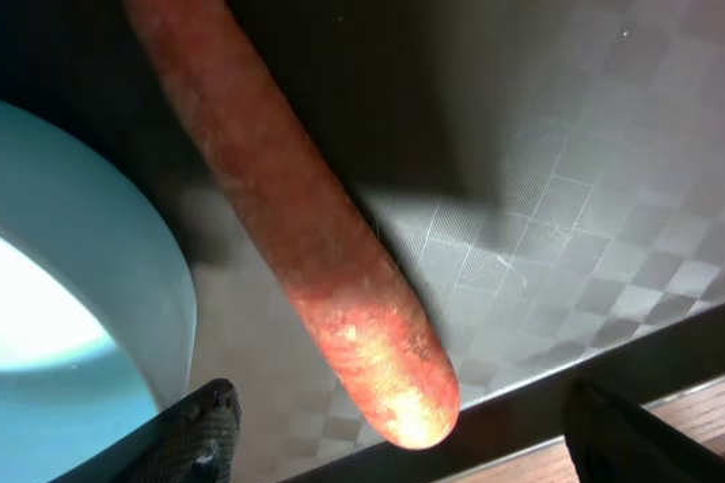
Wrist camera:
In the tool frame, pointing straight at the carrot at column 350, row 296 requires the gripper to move up.
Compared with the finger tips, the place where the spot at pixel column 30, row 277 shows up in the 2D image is higher.
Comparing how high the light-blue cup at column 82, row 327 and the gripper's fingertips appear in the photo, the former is higher.
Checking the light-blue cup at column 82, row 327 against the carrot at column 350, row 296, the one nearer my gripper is the carrot.
